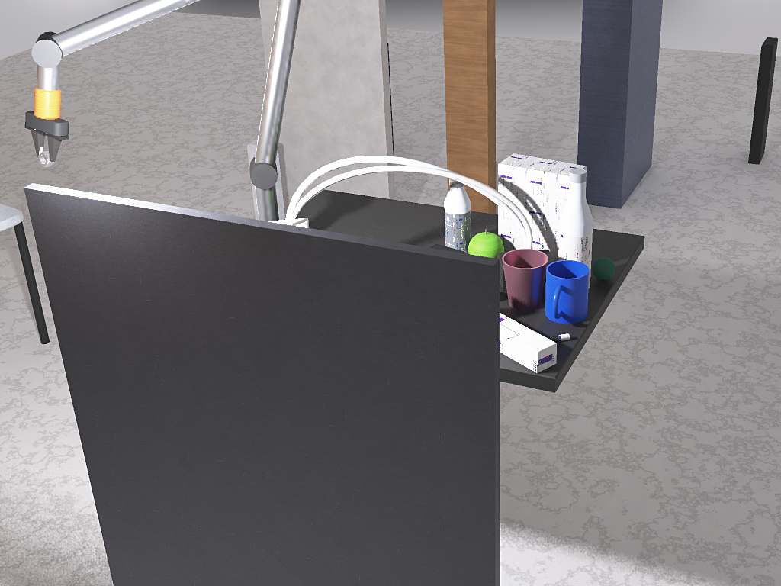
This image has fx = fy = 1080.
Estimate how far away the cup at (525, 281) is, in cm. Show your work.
True size: about 11.5 cm
Edges: (525, 249), (525, 310)
Size in pixels = 310 - 249 = 61 px
Depth = focal length * true size / size in pixels = 1080 * 11.5 / 61 = 203.6 cm
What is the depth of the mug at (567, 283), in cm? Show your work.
True size: about 11.6 cm
Edges: (567, 260), (567, 323)
Size in pixels = 323 - 260 = 63 px
Depth = focal length * true size / size in pixels = 1080 * 11.6 / 63 = 198.9 cm
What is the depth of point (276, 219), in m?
2.13
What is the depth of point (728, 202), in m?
4.24
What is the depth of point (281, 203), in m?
3.94
